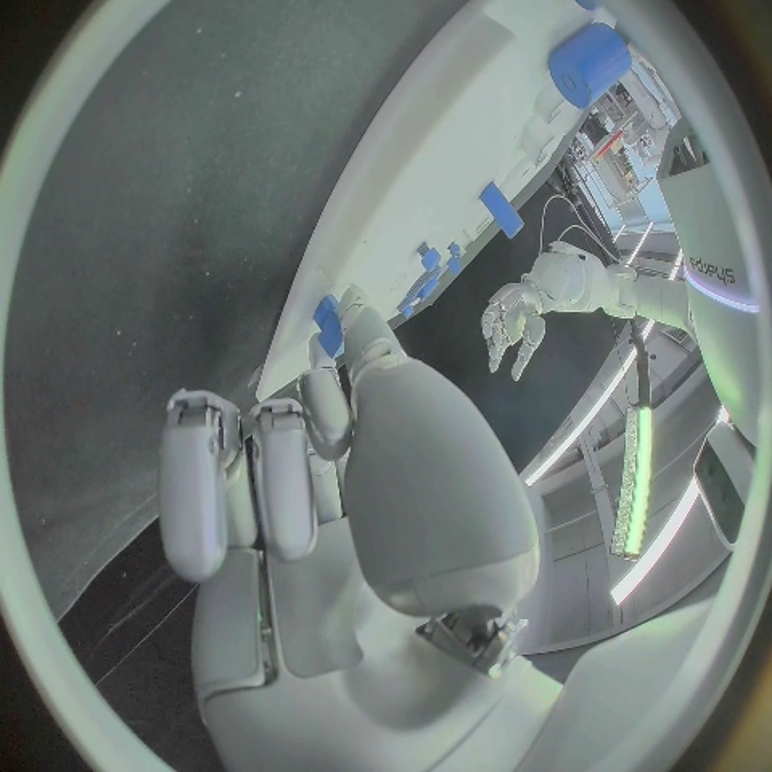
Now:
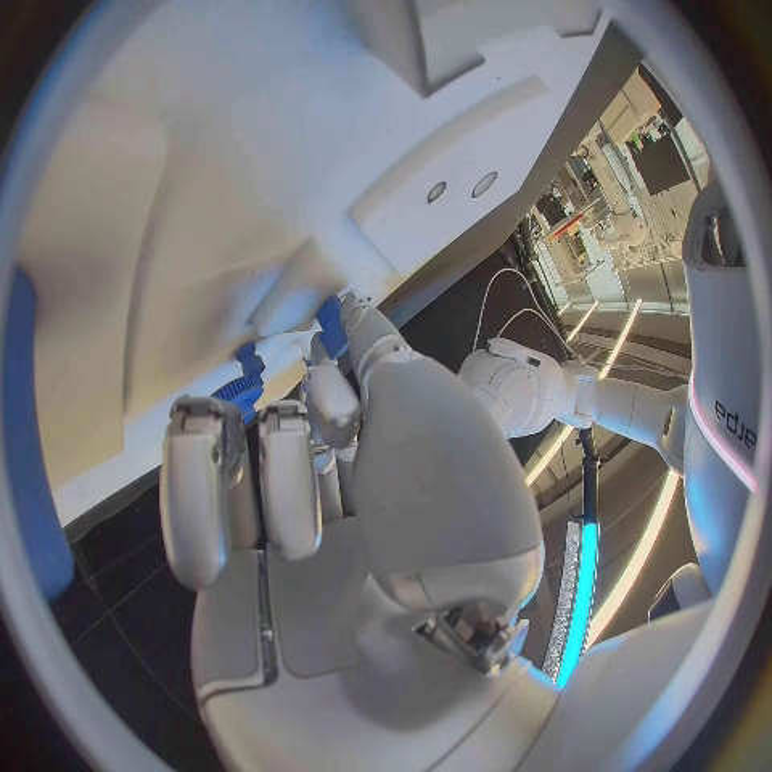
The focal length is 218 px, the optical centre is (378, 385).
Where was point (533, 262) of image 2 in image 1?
[579, 186]
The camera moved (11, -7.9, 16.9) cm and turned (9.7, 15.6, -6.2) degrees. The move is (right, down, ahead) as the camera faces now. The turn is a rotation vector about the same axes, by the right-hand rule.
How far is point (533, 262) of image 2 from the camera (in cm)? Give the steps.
Same point in image 1: (579, 186)
Lens distortion: too large to triangulate
Estimated depth ~ 53.3 cm
